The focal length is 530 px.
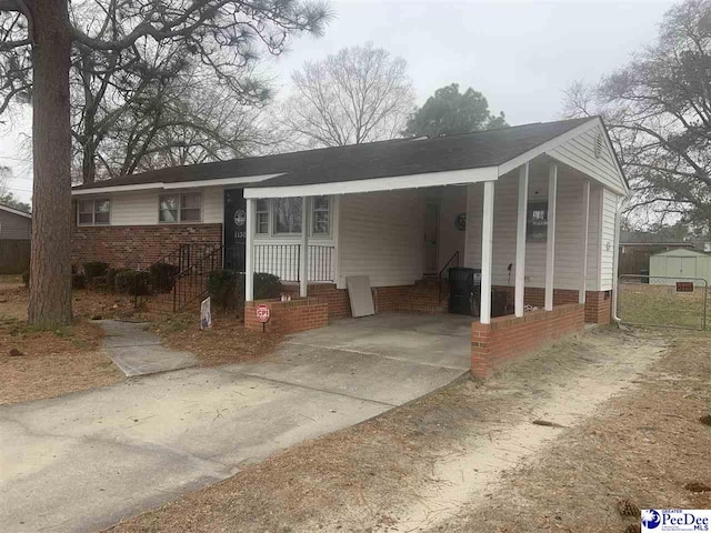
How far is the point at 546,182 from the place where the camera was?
10.8 meters

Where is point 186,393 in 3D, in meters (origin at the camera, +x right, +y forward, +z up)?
(-1.80, 5.59, -1.35)

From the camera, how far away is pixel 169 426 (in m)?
4.57

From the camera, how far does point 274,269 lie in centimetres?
1170

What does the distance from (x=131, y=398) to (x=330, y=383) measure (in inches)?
82.6

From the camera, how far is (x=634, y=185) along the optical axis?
27.2 meters

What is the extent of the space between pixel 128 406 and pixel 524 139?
634 cm

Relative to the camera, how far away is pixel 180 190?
46.5 feet

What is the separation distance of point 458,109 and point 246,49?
2400cm

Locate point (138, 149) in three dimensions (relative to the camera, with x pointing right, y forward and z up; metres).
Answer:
(-11.45, 27.78, 6.18)

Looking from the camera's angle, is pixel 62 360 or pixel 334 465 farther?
pixel 62 360

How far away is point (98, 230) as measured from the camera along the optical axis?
54.6 ft

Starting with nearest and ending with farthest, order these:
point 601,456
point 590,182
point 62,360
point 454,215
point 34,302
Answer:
point 601,456
point 62,360
point 34,302
point 590,182
point 454,215

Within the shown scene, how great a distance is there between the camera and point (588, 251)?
11.2 meters

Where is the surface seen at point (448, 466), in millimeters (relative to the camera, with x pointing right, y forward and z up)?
(676, 3840, -1461)

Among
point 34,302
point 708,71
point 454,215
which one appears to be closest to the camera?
point 34,302

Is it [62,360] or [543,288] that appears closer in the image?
[62,360]

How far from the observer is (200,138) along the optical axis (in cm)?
2730

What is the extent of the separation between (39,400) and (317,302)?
4.87 meters

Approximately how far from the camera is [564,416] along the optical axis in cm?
516

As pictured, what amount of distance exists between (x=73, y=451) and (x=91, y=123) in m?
23.8

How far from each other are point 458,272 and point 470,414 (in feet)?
21.3

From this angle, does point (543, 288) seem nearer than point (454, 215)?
Yes
